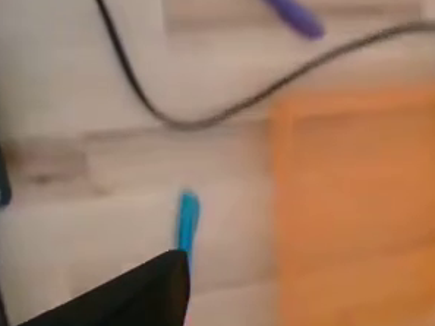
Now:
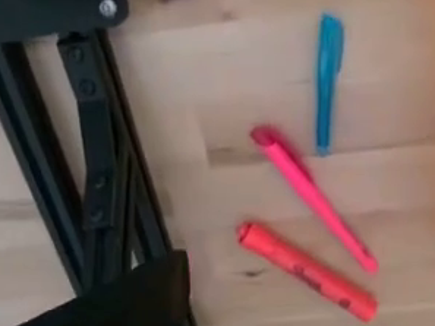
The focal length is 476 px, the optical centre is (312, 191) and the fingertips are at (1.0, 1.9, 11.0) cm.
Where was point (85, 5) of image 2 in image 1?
out of view
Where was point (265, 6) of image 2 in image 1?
[134, 186]
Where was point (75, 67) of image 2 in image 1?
out of view
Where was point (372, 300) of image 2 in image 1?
out of view
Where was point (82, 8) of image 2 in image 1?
out of view
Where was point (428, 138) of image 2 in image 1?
[261, 278]
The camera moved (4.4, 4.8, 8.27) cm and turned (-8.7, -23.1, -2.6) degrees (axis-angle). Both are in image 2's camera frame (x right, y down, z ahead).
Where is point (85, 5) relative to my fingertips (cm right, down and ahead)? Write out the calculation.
Same point in image 1: out of view, so can't triangulate
Depth by eye ≈ 25.3 cm
Right of the camera ≈ -12.2 cm
Down from the camera ≈ -10.0 cm
From the fingertips = (right, down, depth) - fingertips = (-12.2, -10.0, 25.3) - (1.0, 1.9, 11.0) = (-13.2, -11.9, 14.3) cm
Between the fingers? no
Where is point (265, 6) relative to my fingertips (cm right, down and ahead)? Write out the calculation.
Same point in image 1: (134, 186)
Lens distortion: small
Without the rotation = (134, 186) rotated by (8.7, 23.1, 2.6) degrees = (335, 111)
Parallax in y = 111 - 6 = 105 px
Pixels from centre = 111 - 191 = -80 px
Depth = (focal length * move down - pixels from centre * move ahead) / parallax = (476 * 4.8 - (-80) * 8.27) / 105 = (2284.8 - (-661.6)) / 105 = 2946.4 / 105 = 28.1 cm
Right of the camera = (x - centre x) * depth / focal length = (265 - 312) * 28.1 / 476 = -2.8 cm
Down from the camera = (y - centre y) * depth / focal length = (6 - 191) * 28.1 / 476 = -10.9 cm
From the fingertips = (right, down, depth) - fingertips = (-2.8, -10.9, 28.1) - (1.0, 1.9, 11.0) = (-3.8, -12.8, 17.1) cm
Between the fingers? no
